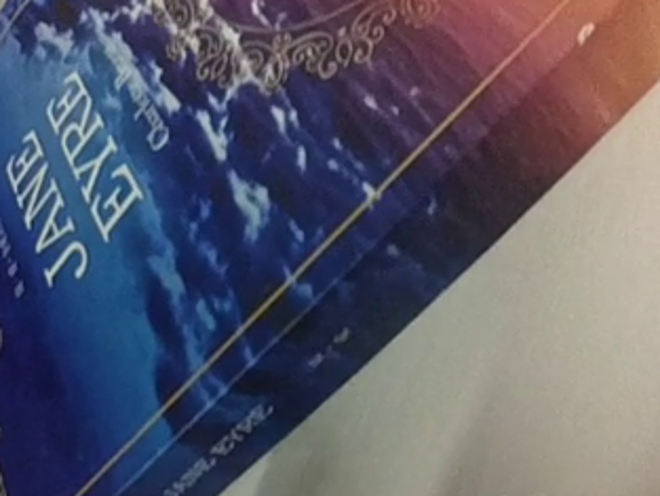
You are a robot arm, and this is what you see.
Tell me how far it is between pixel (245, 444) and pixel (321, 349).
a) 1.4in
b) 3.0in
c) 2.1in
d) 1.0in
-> d) 1.0in
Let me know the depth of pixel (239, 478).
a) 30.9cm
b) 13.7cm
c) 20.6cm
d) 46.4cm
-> b) 13.7cm
